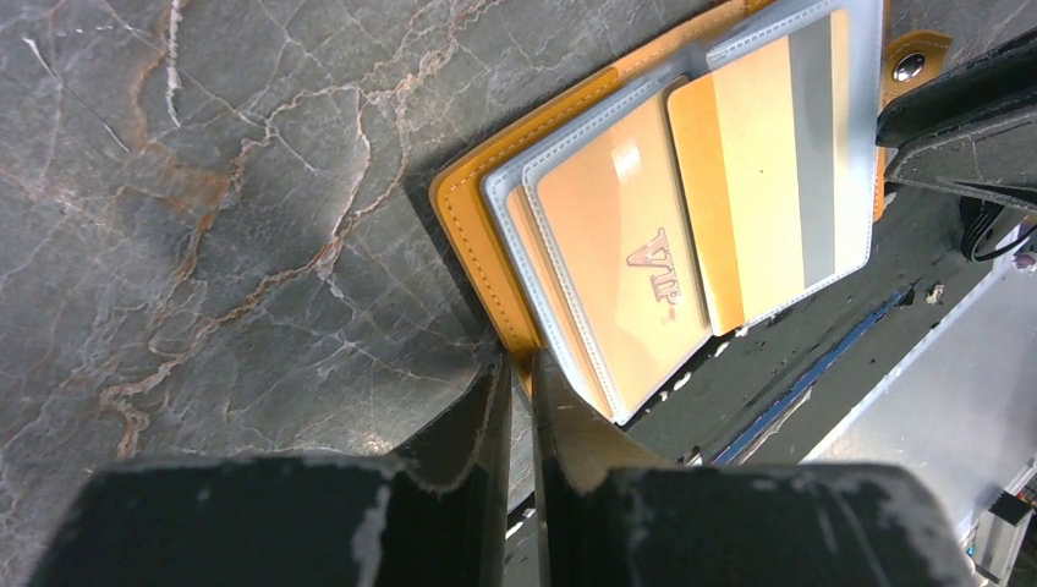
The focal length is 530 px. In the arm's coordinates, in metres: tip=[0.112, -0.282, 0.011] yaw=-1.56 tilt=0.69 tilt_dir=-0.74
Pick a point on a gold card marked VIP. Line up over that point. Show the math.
Gold card marked VIP: at (624, 245)
Going straight down, the gripper lands at: (512, 354)
Offset right in the image ≈ 0.028 m
Offset up in the image ≈ 0.032 m
Image right, in the arm's axes = (cos(yaw), sin(yaw)) = (cos(-1.56), sin(-1.56)) = (0.011, -1.000)
Image up, in the arm's axes = (-sin(yaw), cos(yaw)) = (1.000, 0.011)
Move = offset right × image right + offset up × image up = 0.028 × (0.011, -1.000) + 0.032 × (1.000, 0.011) = (0.032, -0.028) m
New position = tip + move = (0.112, -0.282) + (0.032, -0.028) = (0.144, -0.310) m
Length of the move = √(0.032² + (-0.028)²) = 0.043 m
Lined up before moving (within 0.02 m)? 0.043 ≥ 0.02, so no
